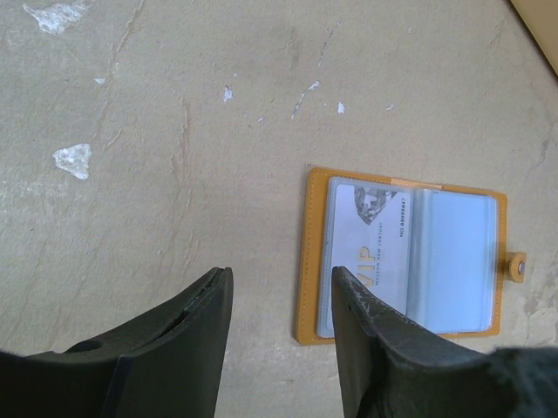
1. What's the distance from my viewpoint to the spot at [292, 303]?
around 21.9 cm
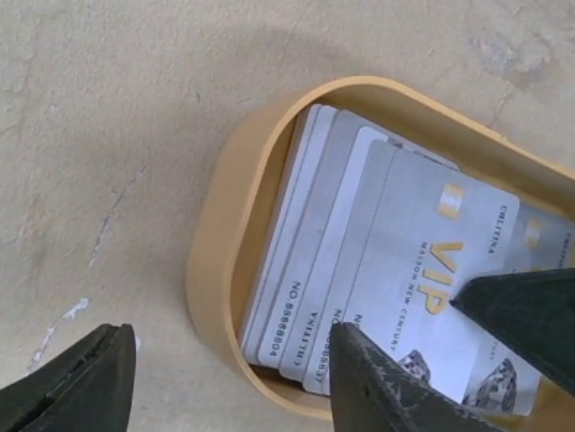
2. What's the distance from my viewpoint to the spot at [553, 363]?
around 20.0 cm
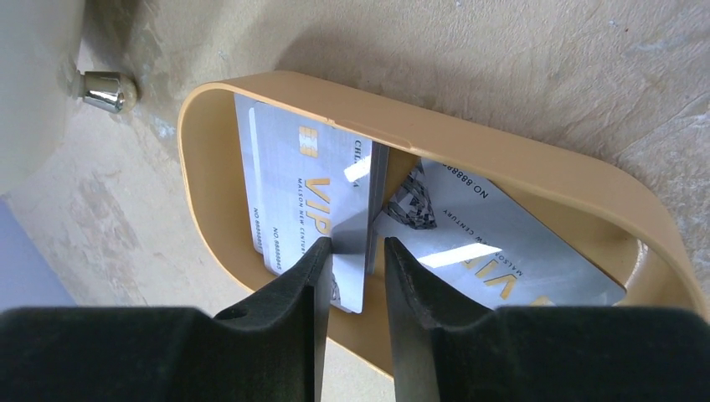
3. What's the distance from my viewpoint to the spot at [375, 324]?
around 16.6 cm
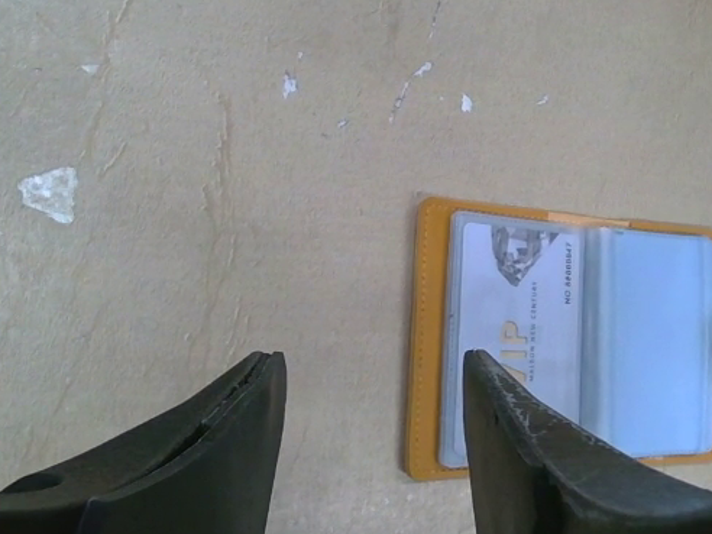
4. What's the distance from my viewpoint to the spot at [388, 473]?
around 22.6 cm
